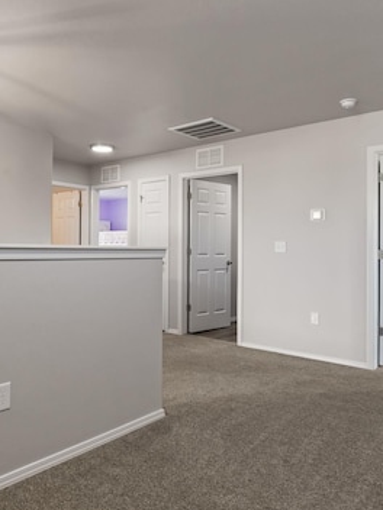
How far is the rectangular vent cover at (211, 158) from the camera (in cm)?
528.9
